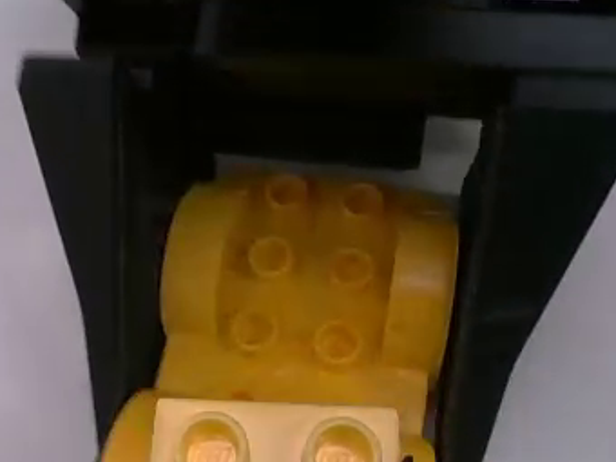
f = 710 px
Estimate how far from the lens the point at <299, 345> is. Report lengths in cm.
~13.1 centimetres
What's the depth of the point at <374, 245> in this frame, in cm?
~13.6 centimetres
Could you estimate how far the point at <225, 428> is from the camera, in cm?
~9.2 centimetres
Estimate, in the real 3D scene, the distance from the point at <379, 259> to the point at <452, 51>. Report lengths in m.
~0.041 metres
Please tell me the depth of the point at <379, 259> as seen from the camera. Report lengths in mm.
~134 millimetres
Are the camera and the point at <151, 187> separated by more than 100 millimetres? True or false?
True
